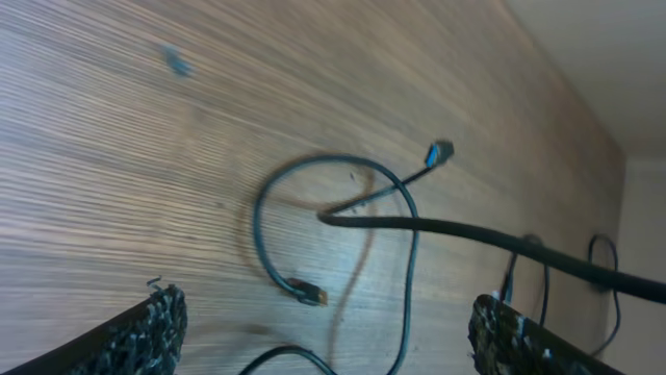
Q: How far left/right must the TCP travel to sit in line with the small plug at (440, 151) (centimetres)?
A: Right by 11.6 centimetres.
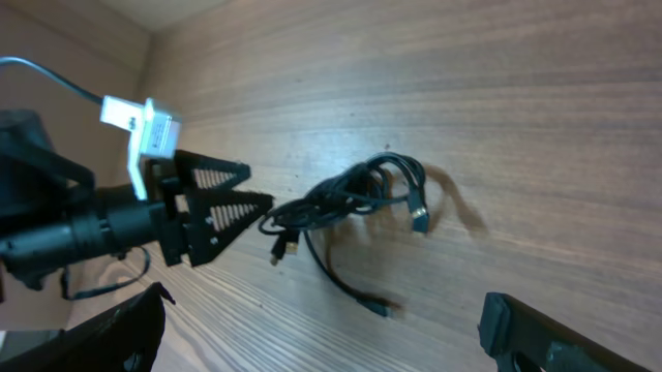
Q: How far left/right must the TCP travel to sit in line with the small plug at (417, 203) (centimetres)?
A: Right by 8.3 centimetres.
